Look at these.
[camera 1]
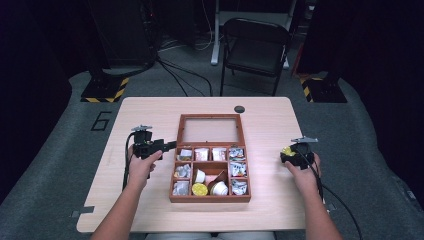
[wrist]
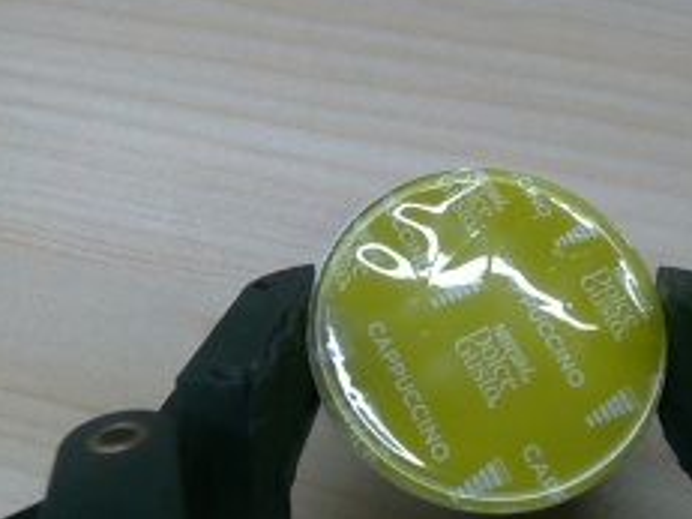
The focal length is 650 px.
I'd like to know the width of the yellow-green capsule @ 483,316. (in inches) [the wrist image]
1.7

